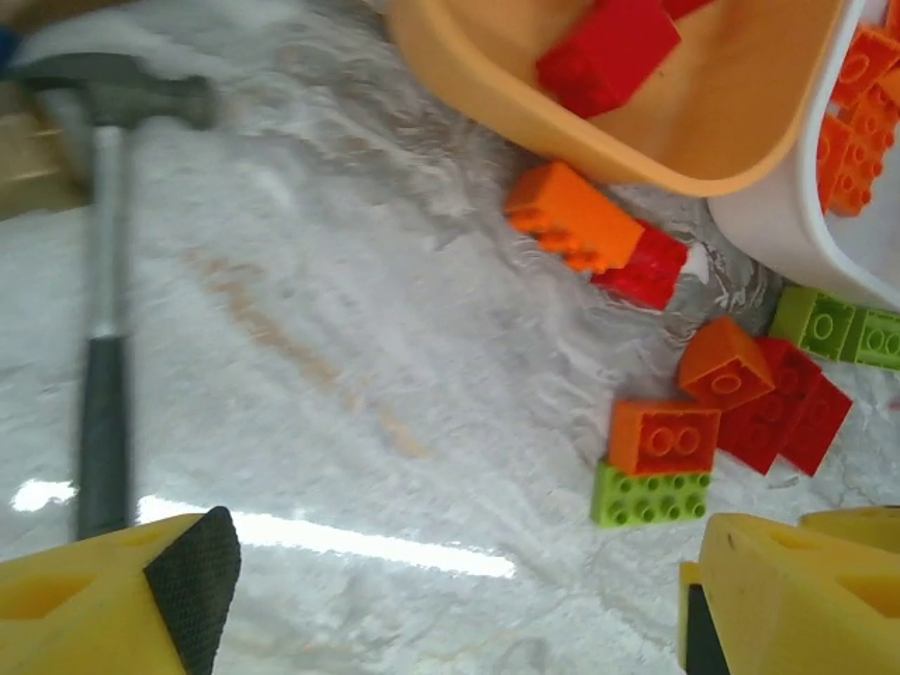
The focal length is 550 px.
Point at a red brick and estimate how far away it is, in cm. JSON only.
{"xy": [646, 269], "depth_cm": 24.1}
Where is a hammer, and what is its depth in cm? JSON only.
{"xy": [103, 408], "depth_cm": 18.5}
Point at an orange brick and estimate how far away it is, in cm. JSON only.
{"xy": [570, 211], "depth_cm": 21.2}
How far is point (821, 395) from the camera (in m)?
0.29
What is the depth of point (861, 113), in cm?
28.1
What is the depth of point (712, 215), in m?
0.27
